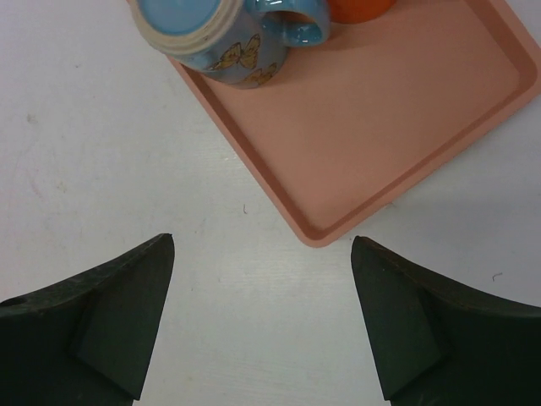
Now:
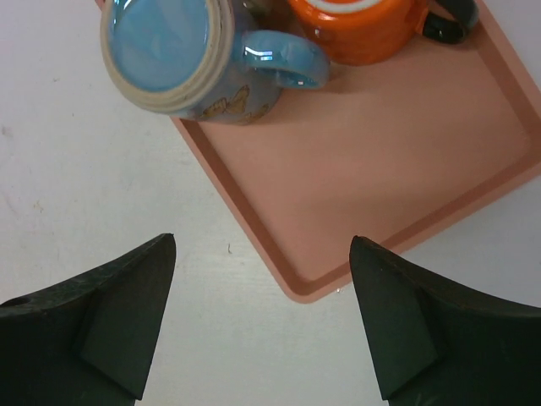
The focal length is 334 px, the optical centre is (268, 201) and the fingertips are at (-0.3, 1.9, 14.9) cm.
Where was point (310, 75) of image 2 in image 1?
[316, 19]
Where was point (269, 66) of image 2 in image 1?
[278, 9]
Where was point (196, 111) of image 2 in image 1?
[213, 56]
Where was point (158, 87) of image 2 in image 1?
[180, 30]
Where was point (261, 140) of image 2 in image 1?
[271, 101]
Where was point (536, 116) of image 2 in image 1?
[525, 52]
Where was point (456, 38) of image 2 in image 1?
out of view
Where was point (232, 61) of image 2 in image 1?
[245, 7]
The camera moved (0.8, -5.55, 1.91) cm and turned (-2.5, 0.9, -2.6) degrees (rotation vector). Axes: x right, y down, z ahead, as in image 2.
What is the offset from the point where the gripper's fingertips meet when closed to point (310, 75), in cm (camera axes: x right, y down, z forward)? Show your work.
In image 1: (316, 19)
Lens distortion: small
Without the rotation = (316, 19) rotated by (2.5, -0.9, 2.6) degrees = (321, 2)
Shift in y = 2 - 75 = -73 px
Pixels from centre = 2 - 201 = -199 px
Depth = (focal length * move down - pixels from centre * move ahead) / shift = (334 * (-5.55) - (-199) * 1.91) / (-73) = (-1853.7 - (-380.09)) / (-73) = -1473.61 / (-73) = 20.2 cm
Right of the camera = (x - centre x) * depth / focal length = (310 - 268) * 20.2 / 334 = 2.5 cm
Down from the camera = (y - centre y) * depth / focal length = (75 - 201) * 20.2 / 334 = -7.6 cm
From the fingertips = (right, down, depth) - fingertips = (2.5, -7.6, 20.2) - (-0.3, 1.9, 14.9) = (2.8, -9.5, 5.3) cm
Would the fingertips close on that exact spot? no
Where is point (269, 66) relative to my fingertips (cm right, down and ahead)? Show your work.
In image 1: (278, 9)
Lens distortion: small
Without the rotation = (278, 9) rotated by (2.5, -0.9, 2.6) degrees = (282, -10)
Shift in y = -10 - 66 = -76 px
Pixels from centre = -10 - 201 = -211 px
Depth = (focal length * move down - pixels from centre * move ahead) / shift = (334 * (-5.55) - (-211) * 1.91) / (-76) = (-1853.7 - (-403.01)) / (-76) = -1450.69 / (-76) = 19.1 cm
Right of the camera = (x - centre x) * depth / focal length = (269 - 268) * 19.1 / 334 = 0.1 cm
Down from the camera = (y - centre y) * depth / focal length = (66 - 201) * 19.1 / 334 = -7.7 cm
From the fingertips = (right, down, depth) - fingertips = (0.1, -7.7, 19.1) - (-0.3, 1.9, 14.9) = (0.4, -9.6, 4.2) cm
Would the fingertips close on that exact spot? no
